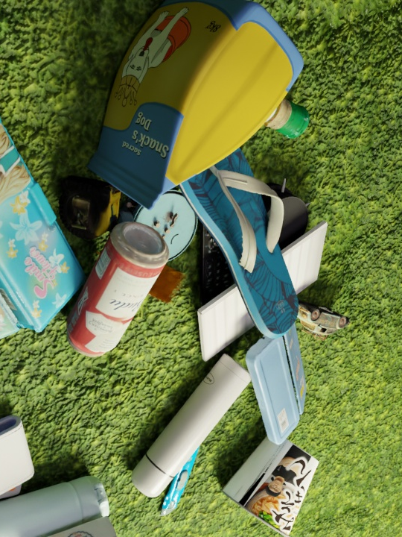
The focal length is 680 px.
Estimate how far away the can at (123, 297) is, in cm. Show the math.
Opposite edges: (149, 226), (84, 354)
Real size across the line of sight ≈ 16.0 cm
Size in pixels = √((149 - 84)² + (354 - 226)²) = 144 px
Depth = focal length · real size / size in pixels = 680 · 16.0 / 144 = 75.6 cm
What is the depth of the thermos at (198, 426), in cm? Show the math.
Opposite edges: (238, 364), (139, 491)
Real size across the line of sight ≈ 22.7 cm
Size in pixels = √((238 - 139)² + (491 - 364)²) = 161 px
Depth = focal length · real size / size in pixels = 680 · 22.7 / 161 = 95.9 cm
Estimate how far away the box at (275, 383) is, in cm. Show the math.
Opposite edges: (263, 337), (285, 439)
Real size across the line of sight ≈ 15.2 cm
Size in pixels = √((285 - 263)² + (439 - 337)²) = 104 px
Depth = focal length · real size / size in pixels = 680 · 15.2 / 104 = 99.4 cm
